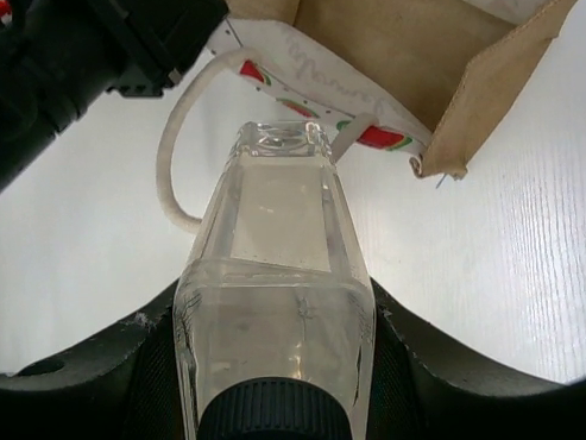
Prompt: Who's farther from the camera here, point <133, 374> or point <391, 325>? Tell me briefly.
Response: I think point <391, 325>.

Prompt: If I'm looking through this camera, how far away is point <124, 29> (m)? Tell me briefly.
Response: Maybe 0.253 meters.

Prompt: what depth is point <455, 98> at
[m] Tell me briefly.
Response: Depth: 0.238 meters.

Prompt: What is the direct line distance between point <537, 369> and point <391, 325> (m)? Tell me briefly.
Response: It's about 0.374 meters.

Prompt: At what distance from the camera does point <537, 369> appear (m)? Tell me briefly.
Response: Point <537, 369> sits about 0.401 meters away.

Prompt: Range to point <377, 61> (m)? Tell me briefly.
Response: It's roughly 0.410 meters from the lens.

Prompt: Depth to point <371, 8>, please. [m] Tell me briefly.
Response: About 0.405 meters.

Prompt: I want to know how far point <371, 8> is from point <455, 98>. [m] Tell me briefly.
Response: Somewhere around 0.208 meters.

